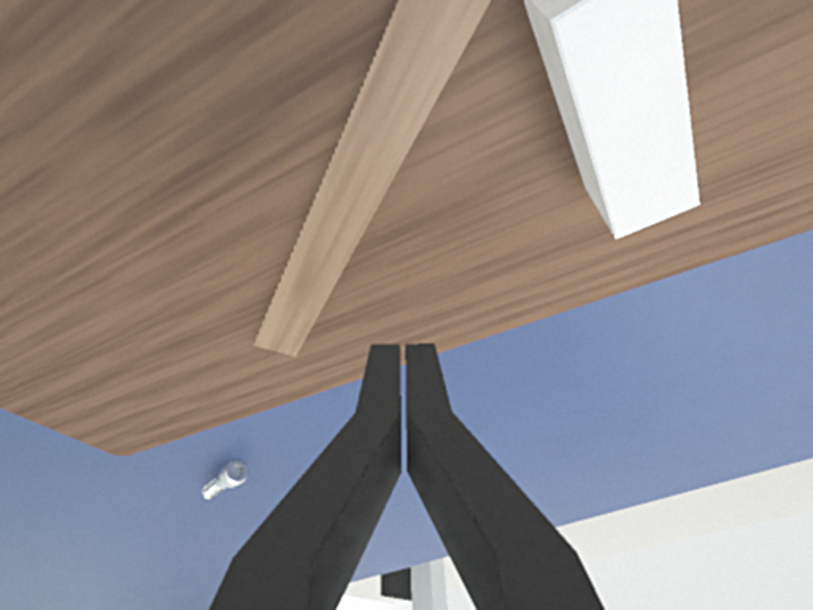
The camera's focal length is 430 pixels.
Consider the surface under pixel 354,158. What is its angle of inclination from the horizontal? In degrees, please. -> 0
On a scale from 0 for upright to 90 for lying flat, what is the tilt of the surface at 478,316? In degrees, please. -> 90
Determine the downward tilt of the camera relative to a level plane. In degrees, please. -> 44
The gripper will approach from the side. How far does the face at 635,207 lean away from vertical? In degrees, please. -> 90
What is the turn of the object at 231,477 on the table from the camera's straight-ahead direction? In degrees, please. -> 43
